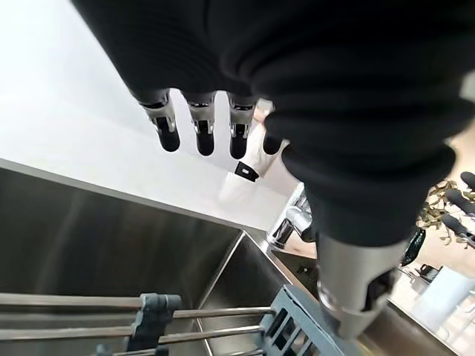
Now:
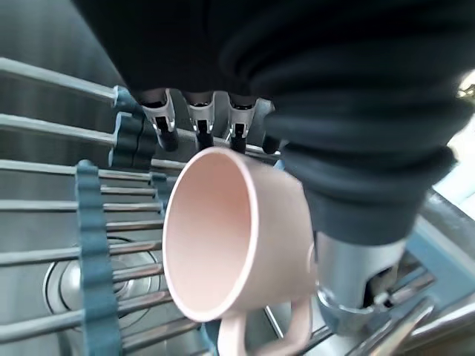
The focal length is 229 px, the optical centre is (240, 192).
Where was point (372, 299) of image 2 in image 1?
on the gripper
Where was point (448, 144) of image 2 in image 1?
on the gripper
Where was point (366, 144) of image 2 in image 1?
on the gripper
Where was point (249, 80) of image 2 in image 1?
on the gripper
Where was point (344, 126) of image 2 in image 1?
on the gripper
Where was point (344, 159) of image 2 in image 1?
on the gripper
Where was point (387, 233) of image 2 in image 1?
on the gripper
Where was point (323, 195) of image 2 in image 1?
on the gripper
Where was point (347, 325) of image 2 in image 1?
on the gripper
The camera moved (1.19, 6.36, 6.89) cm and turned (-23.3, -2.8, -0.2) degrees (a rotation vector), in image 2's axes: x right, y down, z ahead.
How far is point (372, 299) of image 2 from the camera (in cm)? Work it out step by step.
In image 1: it moves with the camera, so can't triangulate
Depth by eye ≈ 6.4 cm
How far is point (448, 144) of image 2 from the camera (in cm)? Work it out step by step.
In image 1: it moves with the camera, so can't triangulate
Depth by eye ≈ 4.6 cm
